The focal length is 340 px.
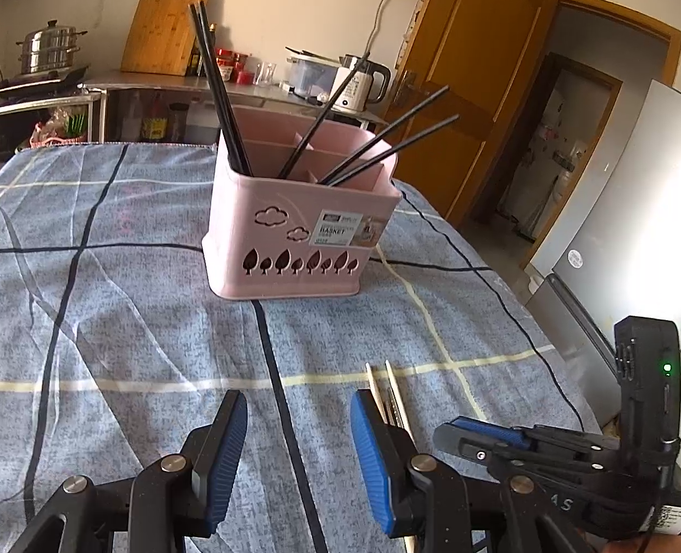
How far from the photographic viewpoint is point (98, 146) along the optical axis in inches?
16.34

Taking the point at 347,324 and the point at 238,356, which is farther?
the point at 347,324

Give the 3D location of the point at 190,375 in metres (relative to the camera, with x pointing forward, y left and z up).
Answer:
(0.200, 0.098, -0.065)

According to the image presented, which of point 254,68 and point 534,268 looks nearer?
point 254,68

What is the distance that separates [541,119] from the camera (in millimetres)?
2705

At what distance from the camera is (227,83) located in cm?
119.3

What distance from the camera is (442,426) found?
7.71 inches

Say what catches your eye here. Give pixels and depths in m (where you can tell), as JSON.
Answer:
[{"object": "white fridge", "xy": [647, 212]}, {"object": "kettle", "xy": [361, 80]}, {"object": "wooden door", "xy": [470, 54], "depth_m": 1.272}, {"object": "table", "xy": [29, 312], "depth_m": 0.175}, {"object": "pink utensil basket", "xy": [300, 235], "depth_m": 0.265}]

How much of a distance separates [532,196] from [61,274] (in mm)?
4133

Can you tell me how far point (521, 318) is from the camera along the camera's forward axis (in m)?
0.42

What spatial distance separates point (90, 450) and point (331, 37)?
5.860 feet

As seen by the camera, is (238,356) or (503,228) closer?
(238,356)

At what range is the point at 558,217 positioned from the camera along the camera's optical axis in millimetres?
2412

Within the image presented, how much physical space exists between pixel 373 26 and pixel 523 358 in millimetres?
1723

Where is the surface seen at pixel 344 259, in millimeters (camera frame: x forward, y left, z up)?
(308, -4, 15)

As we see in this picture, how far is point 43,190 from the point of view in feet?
0.96

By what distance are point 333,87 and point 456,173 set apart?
868mm

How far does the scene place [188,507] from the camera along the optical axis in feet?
0.19
